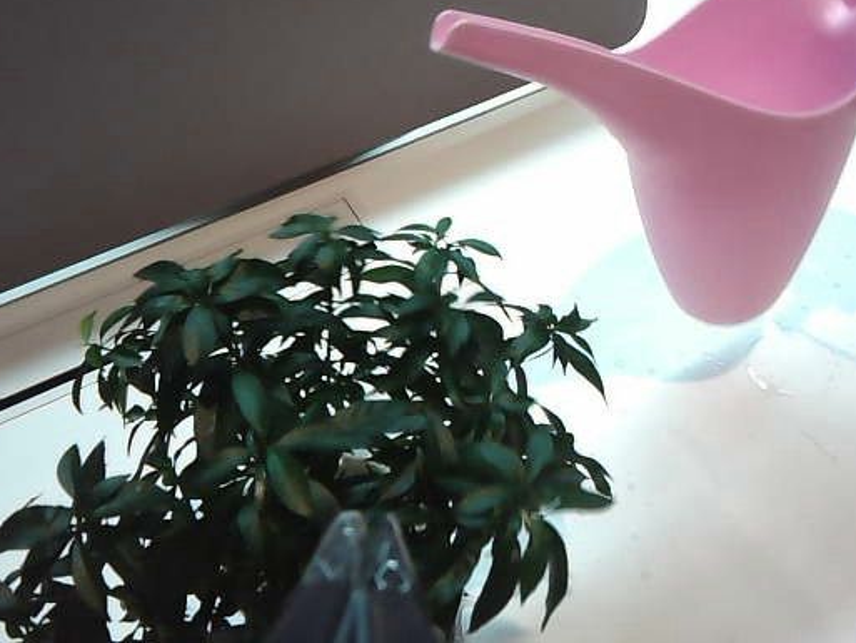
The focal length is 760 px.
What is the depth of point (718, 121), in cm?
38.0
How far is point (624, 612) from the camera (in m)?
0.478
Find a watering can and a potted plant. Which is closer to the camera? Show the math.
Watering can: pixel (733, 112), depth ≈ 37.5 cm
Potted plant: pixel (347, 374), depth ≈ 29.6 cm
Depths: 29.6 < 37.5
Answer: potted plant
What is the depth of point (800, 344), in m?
0.603
